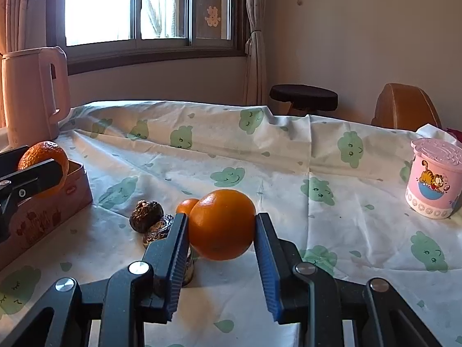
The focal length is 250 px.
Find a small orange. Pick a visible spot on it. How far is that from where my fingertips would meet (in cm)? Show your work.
Where the fingertips would meet: at (221, 223), depth: about 12.9 cm
Small orange: at (221, 220), depth: about 11.0 cm
Ahead = object depth - fingertip depth = 11.0 - 12.9 = -1.9 cm
Right of the fingertips: about 0.0 cm
Down from the fingertips: about -0.7 cm
Straight-line distance = sqrt(ahead^2 + right^2 + down^2) = sqrt((-1.9)^2 + 0.0^2 + (-0.7)^2) = 2.0 cm
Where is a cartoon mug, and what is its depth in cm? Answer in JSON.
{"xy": [426, 183], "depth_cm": 23.7}
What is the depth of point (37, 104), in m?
0.431
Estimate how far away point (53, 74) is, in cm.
46.4
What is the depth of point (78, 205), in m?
0.265
